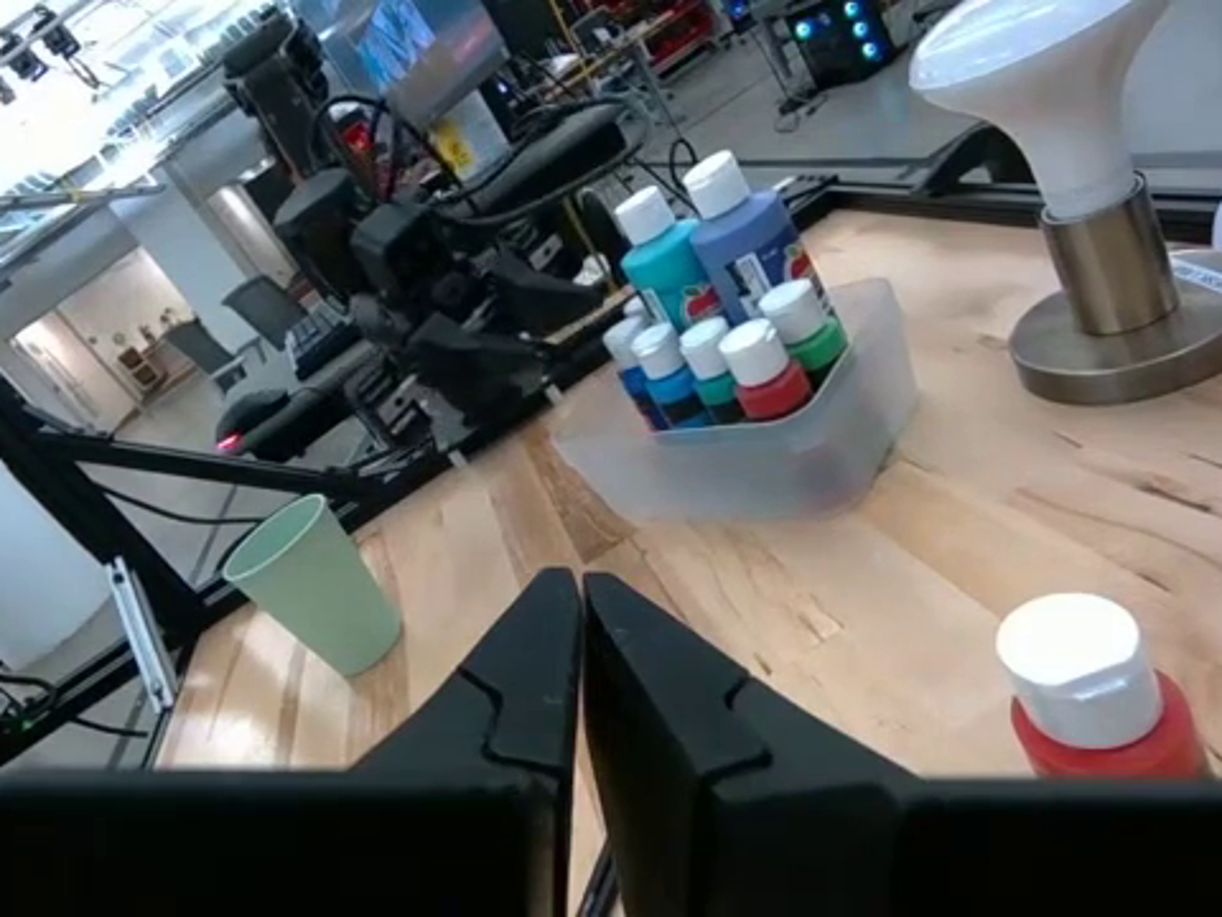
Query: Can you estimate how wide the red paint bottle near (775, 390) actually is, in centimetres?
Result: Best guess: 2.8 cm.
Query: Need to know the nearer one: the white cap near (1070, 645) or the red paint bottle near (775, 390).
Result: The nearer one is the white cap.
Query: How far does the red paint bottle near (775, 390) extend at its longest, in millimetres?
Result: Best guess, 48 mm.
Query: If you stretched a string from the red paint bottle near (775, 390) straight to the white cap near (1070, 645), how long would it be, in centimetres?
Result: Just about 22.9 cm.
